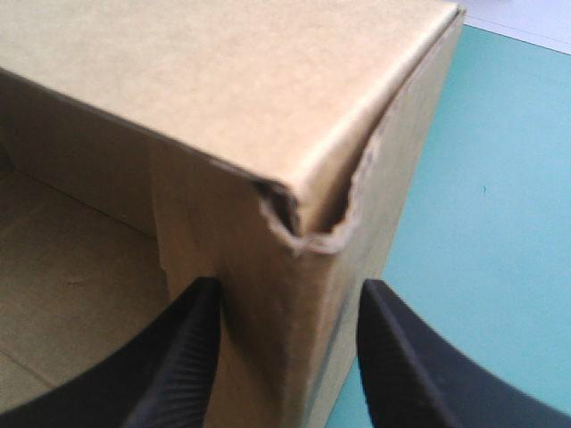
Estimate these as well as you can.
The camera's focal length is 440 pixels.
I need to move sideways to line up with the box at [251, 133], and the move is 8 mm to the left.
